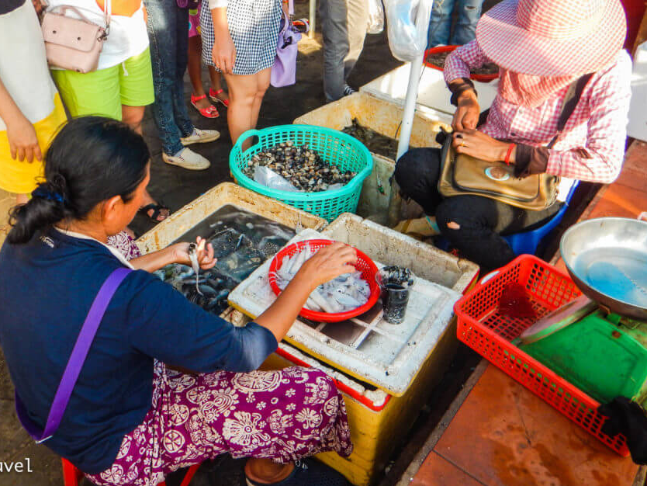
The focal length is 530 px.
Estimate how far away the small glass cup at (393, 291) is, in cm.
193.2
